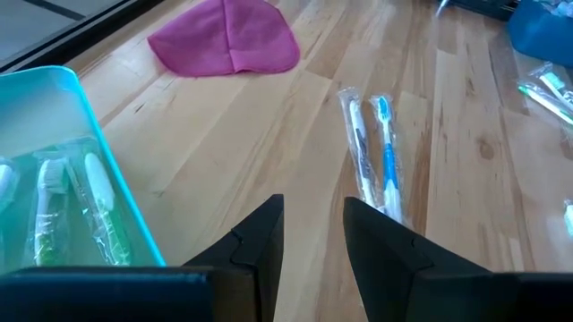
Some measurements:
Along the line the hand is pointing, how far ahead of the fingertips does the toothbrush seen at <108, 216> lie (millimeters)? Leave out the unit.
=> 87
In image terms, is the toothbrush seen at <108, 216> left of the end effector?
=> yes
Which way, up or down in the wrist camera picture, should the jaws move so they point straight at the toothbrush seen at <108, 216>?
=> down
